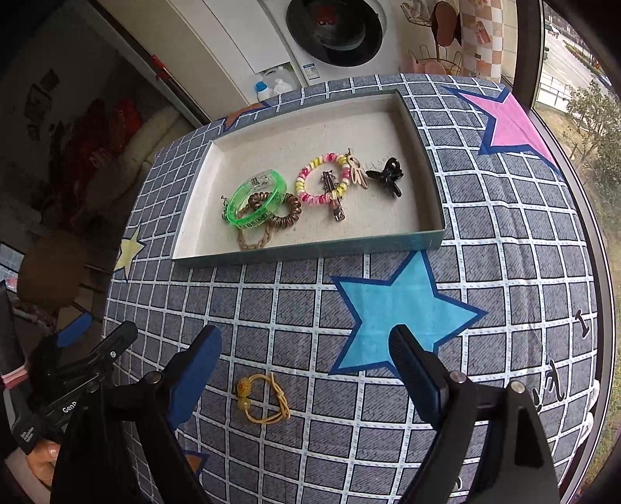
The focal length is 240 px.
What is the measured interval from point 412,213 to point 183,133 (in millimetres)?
1407

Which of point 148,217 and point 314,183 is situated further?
point 148,217

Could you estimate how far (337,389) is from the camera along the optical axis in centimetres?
18.0

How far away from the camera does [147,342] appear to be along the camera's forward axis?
28.1 cm

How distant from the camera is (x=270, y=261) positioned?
244mm

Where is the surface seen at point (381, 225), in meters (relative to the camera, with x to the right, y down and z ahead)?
(0.072, -0.037, 0.211)

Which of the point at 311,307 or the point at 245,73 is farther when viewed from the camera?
the point at 245,73

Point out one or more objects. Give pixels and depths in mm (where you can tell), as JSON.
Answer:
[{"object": "yellow cord tie", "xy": [264, 399]}, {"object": "brown spiral coil", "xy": [285, 215], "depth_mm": 252}, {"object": "metal clip", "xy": [336, 209], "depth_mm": 223}, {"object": "braided tan cord", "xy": [252, 240]}, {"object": "glossy clear-green plastic bangle", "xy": [256, 200]}, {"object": "pink-and-yellow coiled ring", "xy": [307, 175]}]

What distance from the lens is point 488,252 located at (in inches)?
6.55

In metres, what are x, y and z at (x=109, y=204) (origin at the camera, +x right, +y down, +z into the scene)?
(-1.239, -0.386, 1.108)

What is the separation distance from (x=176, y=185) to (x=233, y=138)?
0.484 feet

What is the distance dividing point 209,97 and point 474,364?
1327 mm

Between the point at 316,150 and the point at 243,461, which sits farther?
the point at 316,150

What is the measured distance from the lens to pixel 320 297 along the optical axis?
0.214m

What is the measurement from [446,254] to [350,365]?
0.126 meters

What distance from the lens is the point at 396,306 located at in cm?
18.6

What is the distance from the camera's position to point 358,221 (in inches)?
8.68

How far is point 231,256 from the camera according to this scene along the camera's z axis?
230 mm
